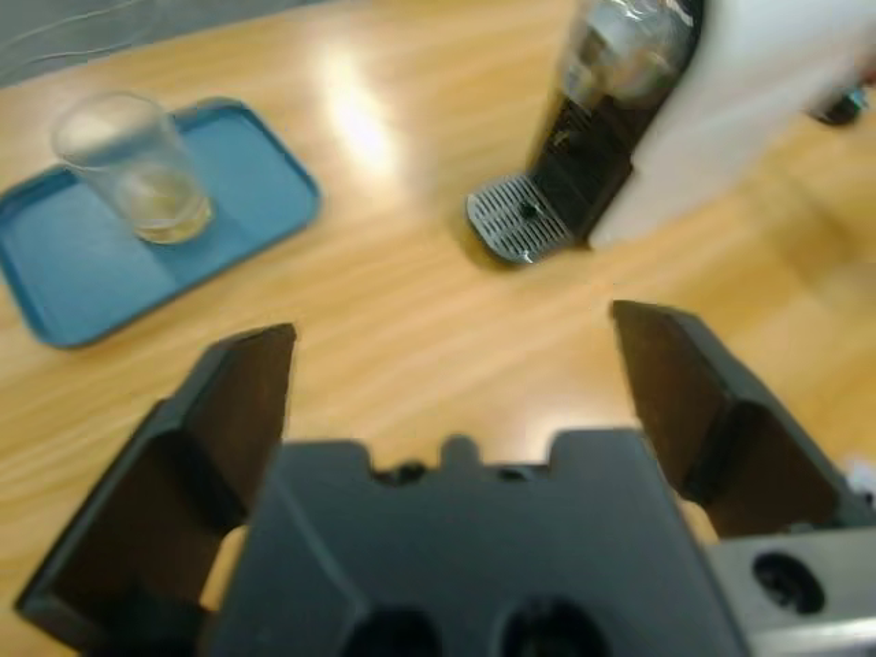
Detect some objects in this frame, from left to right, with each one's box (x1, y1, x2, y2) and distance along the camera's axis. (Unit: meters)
1. blue tray: [0, 99, 319, 348], 0.314 m
2. white coffee machine: [467, 0, 876, 263], 0.237 m

